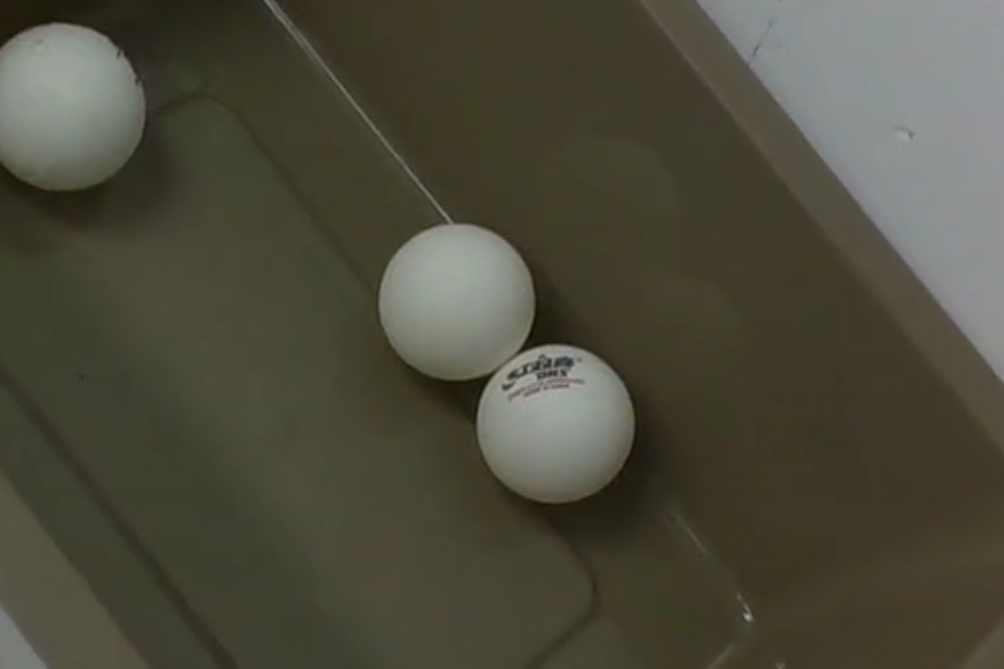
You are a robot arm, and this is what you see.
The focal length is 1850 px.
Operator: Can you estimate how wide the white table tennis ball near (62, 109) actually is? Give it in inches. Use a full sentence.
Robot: The white table tennis ball near (62, 109) has a width of 1.6 inches.
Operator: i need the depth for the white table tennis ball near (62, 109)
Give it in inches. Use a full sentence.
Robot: Seen from the camera, the white table tennis ball near (62, 109) lies at a depth of 17.3 inches.
